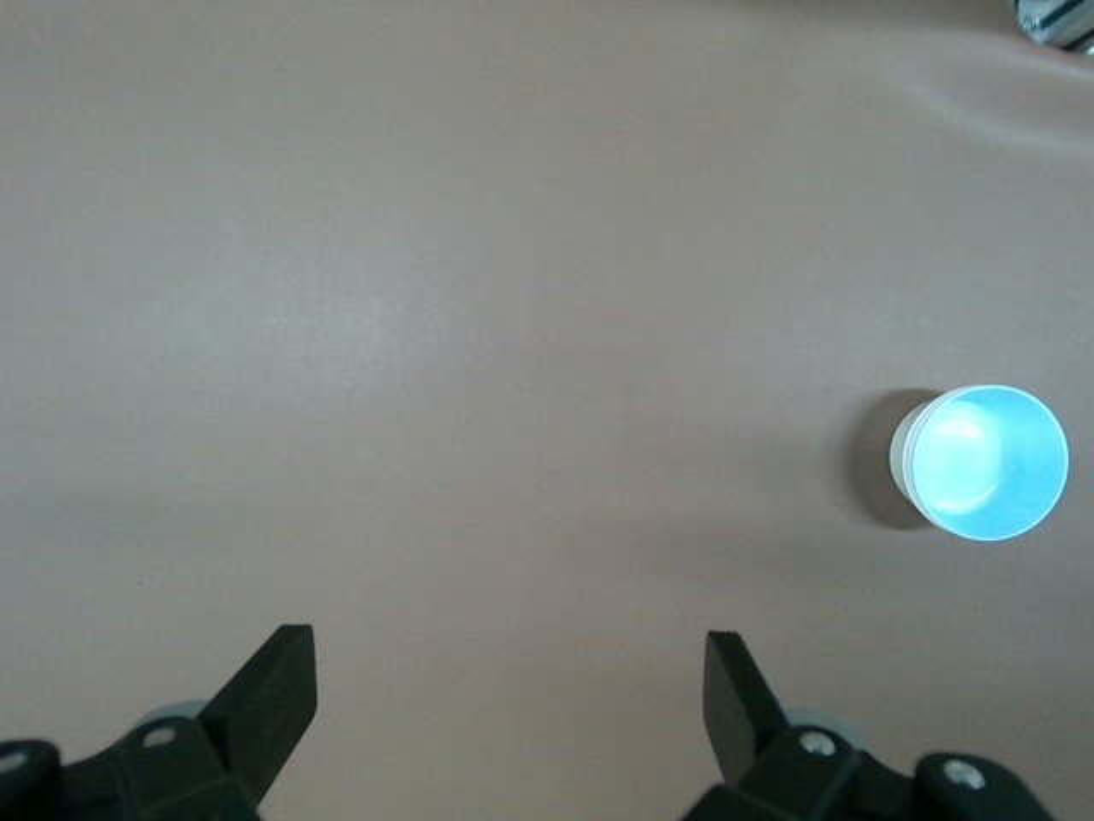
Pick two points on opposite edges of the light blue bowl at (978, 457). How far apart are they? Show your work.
True size: about 12.2 cm
Opposite edges: (979, 385), (979, 539)
Apparent size = 539 - 385 = 154 px
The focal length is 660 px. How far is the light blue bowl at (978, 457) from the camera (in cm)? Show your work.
Depth = focal length * true size / apparent size = 660 * 12.2 / 154 = 52.3 cm
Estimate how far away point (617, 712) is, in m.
0.57
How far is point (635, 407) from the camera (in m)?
0.56
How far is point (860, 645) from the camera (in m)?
0.56
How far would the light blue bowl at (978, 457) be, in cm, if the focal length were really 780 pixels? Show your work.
Depth = focal length * true size / apparent size = 780 * 12.2 / 154 = 61.8 cm
